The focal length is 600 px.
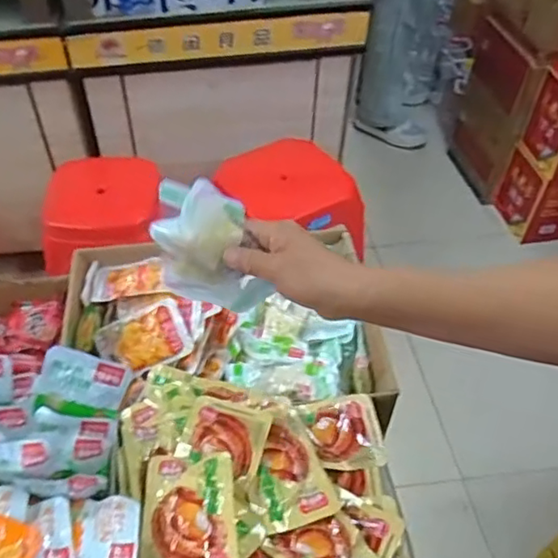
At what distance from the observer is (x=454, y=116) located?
2.144 m

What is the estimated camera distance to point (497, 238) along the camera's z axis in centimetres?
214.7

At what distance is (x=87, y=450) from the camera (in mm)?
445

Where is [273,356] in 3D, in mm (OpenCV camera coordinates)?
(-8, 90, 695)

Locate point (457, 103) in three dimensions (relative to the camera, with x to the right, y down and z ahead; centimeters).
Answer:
(59.8, -59.4, 215.5)

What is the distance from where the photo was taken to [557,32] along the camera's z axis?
1.862 metres

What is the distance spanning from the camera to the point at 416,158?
7.670 ft

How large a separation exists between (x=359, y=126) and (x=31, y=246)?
1279 mm

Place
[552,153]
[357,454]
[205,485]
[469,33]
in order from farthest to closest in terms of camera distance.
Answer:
[469,33] > [552,153] > [357,454] > [205,485]

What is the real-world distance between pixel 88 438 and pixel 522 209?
1.845 m

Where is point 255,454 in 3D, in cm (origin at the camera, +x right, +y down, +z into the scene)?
(-2.2, 15.7, 52.9)

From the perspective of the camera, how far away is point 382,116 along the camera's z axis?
2.374 meters

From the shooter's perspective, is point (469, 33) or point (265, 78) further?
point (469, 33)

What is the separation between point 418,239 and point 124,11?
4.040ft

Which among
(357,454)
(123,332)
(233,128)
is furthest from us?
(233,128)

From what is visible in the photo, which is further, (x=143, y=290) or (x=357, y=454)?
(x=143, y=290)

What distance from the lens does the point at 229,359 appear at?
69.1cm

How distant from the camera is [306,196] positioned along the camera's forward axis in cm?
149.3

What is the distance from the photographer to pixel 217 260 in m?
0.511

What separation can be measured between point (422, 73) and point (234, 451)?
2.489 meters

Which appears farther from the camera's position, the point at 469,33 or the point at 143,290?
the point at 469,33

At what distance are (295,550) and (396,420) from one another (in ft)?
4.165

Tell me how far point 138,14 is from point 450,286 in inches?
45.19
